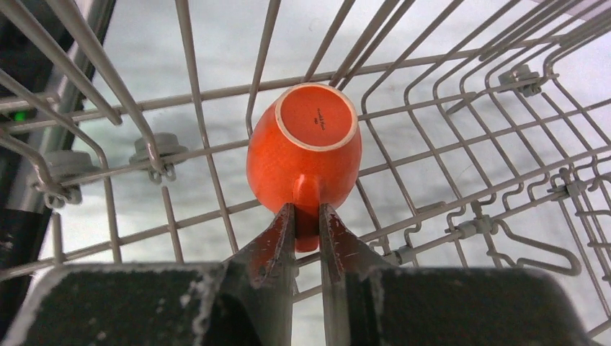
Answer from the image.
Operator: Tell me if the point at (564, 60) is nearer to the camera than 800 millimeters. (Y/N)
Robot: Y
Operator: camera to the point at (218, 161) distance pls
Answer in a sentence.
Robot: I'd estimate 229 millimeters.
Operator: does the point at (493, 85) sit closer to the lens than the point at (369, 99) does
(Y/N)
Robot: N
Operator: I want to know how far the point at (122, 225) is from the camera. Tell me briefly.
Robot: Roughly 202 millimeters.
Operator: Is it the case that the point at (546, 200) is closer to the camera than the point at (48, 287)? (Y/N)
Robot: N
